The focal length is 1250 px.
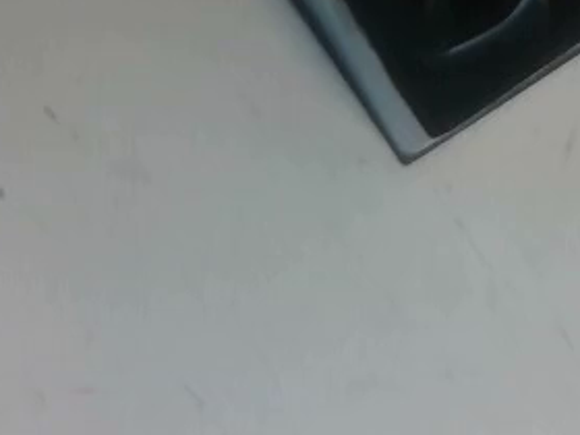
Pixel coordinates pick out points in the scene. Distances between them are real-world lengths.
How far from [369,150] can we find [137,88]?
0.063 m

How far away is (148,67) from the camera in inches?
12.94

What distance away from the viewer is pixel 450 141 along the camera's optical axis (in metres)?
0.331

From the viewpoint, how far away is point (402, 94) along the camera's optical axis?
0.294 m

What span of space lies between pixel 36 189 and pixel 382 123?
9.1 centimetres

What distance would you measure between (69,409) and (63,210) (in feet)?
0.168

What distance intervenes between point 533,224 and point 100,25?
0.409 feet

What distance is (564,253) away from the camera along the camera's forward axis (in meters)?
0.330

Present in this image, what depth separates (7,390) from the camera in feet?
1.050

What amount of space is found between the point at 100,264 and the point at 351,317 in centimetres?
6.6

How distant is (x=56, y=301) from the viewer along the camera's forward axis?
0.322m

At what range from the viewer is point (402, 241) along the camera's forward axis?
12.93 inches

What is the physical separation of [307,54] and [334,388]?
88 millimetres

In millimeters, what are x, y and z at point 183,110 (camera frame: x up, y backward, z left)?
(28, -328, 28)

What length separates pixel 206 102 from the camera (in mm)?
329

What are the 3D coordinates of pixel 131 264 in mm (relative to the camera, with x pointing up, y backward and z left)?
(-12, -324, 41)

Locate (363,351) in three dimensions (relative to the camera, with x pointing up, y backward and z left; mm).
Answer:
(-35, -325, -19)

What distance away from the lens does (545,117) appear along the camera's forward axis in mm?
334
